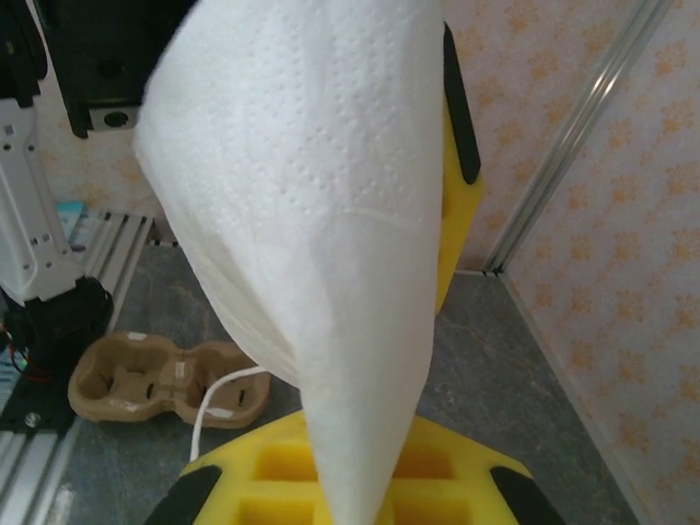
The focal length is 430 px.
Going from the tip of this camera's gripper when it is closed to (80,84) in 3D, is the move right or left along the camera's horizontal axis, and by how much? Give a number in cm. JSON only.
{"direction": "left", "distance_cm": 6.6}

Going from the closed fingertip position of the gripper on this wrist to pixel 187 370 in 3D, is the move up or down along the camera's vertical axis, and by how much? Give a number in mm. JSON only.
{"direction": "down", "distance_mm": 96}

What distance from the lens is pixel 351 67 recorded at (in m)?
0.06

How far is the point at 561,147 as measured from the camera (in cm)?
78.6

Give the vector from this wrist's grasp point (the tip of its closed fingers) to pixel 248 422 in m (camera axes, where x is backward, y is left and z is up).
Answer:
(-0.391, 0.120, -0.151)

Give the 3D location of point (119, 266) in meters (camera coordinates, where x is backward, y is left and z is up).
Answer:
(-0.679, 0.375, -0.012)

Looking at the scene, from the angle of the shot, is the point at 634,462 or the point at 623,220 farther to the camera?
the point at 623,220

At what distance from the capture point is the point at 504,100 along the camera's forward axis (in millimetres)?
730

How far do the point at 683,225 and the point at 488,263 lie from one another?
413 millimetres

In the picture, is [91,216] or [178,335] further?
[91,216]

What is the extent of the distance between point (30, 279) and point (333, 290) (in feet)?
1.57

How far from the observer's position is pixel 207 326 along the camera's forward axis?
631 millimetres

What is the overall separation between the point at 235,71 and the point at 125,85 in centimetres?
5.7

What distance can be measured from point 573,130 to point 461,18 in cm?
29.9

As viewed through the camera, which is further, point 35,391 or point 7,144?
point 35,391

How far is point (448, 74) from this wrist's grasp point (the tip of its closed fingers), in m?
0.08

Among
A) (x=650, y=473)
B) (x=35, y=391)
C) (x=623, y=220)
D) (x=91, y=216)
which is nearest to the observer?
(x=35, y=391)

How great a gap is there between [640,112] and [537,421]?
510 millimetres

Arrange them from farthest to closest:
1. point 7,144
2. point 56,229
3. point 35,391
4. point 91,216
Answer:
point 91,216 → point 35,391 → point 56,229 → point 7,144

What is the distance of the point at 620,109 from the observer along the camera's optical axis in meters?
0.70

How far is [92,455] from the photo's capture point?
1.518ft

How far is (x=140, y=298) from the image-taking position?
643 mm

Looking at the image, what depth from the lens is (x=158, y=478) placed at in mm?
462

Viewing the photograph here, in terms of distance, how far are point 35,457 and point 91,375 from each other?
0.307 ft

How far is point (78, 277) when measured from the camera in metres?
0.46

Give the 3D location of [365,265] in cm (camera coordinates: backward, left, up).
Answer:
(-5.6, -0.1, -0.1)

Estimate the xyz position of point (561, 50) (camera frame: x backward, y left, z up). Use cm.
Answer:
(-68.6, -33.5, 33.7)
